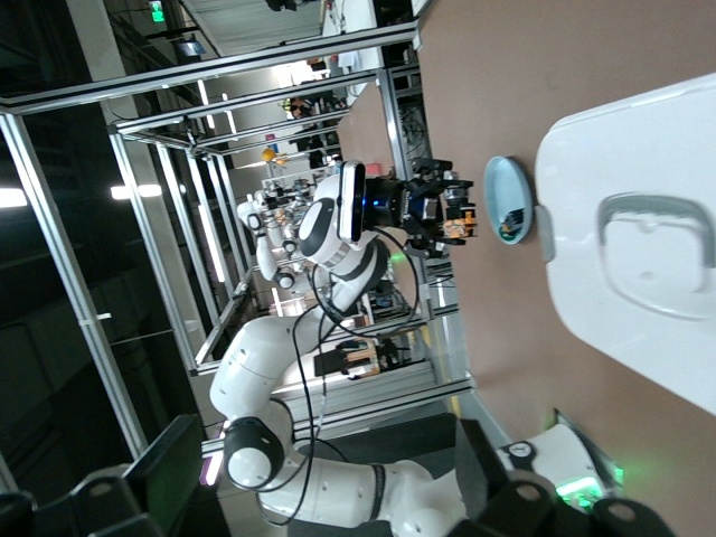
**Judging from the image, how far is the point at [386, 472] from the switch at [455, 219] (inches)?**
About 18.3 inches.

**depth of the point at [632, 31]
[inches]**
About 19.5 inches.

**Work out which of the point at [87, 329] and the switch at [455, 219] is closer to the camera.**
The switch at [455, 219].

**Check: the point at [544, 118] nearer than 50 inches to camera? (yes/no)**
Yes.

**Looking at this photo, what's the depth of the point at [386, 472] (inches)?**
About 29.7 inches.

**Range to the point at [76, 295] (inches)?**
About 50.8 inches.

